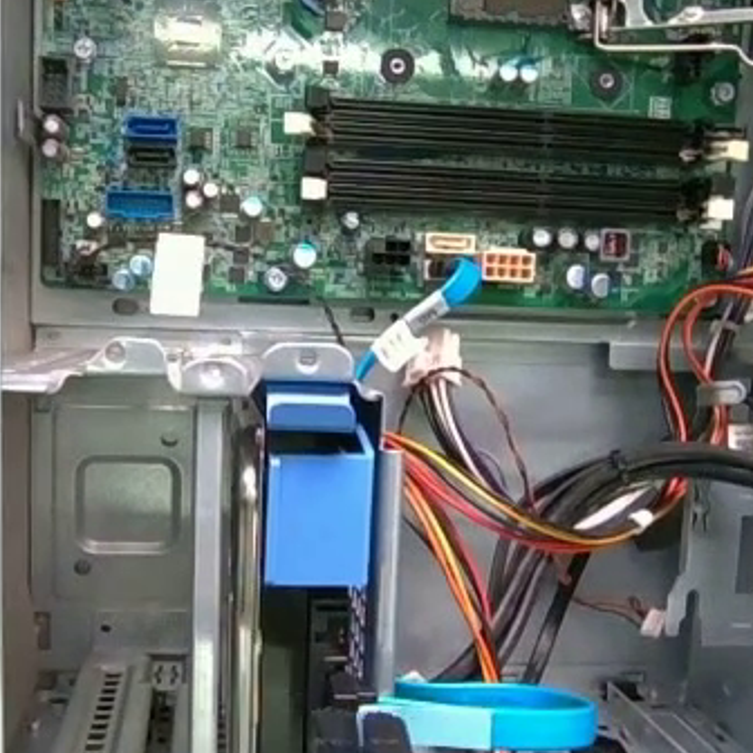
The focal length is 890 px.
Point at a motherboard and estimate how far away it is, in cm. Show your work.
Position in the image: (319, 66)
Endpoints: (39, 75), (736, 87)
Size in the image = √((736 − 39)² + (87 − 75)²) = 697 px
Physical size ≈ 24.4 cm
Depth = focal length × physical size ÷ size in the image = 890 × 24.4 ÷ 697 = 31.2 cm
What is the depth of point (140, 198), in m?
0.30
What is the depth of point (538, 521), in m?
0.27
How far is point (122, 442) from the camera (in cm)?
32.3
